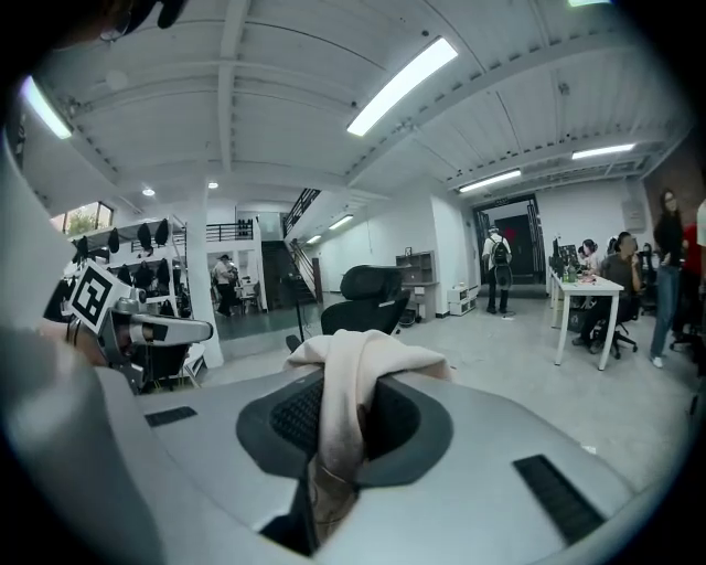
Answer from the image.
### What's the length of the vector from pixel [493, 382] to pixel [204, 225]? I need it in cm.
Somewhere around 374.0cm.

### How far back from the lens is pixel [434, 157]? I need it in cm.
Depth: 232.5cm.

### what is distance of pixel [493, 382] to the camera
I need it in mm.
Its depth is about 1058mm.

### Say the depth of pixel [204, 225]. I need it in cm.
That's 179.4cm.

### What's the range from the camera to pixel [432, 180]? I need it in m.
Maybe 2.977m.

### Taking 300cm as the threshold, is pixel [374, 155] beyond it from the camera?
no

